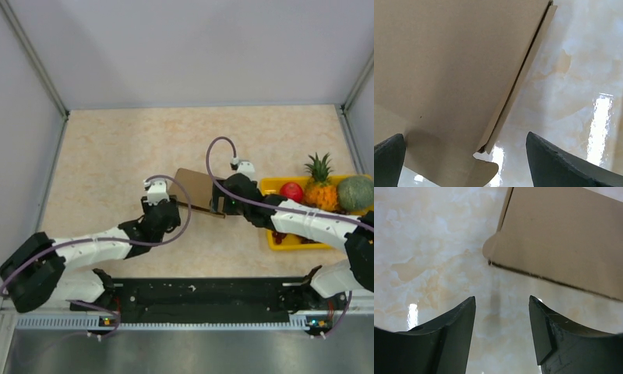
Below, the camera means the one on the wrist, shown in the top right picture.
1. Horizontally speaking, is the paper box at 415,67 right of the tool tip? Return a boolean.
False
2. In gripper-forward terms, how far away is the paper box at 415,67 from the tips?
Approximately 4.8 cm
